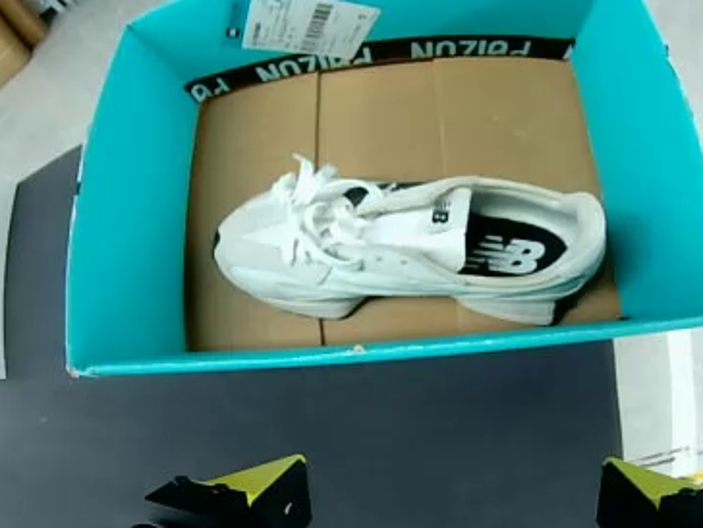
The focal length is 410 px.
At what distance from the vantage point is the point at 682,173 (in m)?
0.18

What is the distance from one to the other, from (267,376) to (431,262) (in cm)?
19.9

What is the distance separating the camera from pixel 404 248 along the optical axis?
0.23 m

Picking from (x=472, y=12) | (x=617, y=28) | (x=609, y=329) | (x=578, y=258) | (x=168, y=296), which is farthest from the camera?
(x=168, y=296)

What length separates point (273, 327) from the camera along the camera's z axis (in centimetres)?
34.9

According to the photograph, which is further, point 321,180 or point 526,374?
point 526,374

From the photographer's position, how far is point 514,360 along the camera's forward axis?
0.993ft

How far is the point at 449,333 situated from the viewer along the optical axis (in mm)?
316

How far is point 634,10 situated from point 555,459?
363 mm

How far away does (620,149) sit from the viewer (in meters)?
0.26

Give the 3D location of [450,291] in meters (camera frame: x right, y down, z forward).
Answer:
(0.058, 0.016, 0.236)

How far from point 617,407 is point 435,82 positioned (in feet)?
1.13

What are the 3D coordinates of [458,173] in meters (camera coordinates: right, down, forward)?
(0.090, -0.080, 0.342)

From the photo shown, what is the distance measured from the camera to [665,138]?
0.639 feet

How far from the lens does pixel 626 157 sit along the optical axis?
25.4 cm

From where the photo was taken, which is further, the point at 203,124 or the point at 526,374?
the point at 203,124

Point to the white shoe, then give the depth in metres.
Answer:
(418, 242), 0.233 metres

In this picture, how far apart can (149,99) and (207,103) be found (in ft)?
0.33
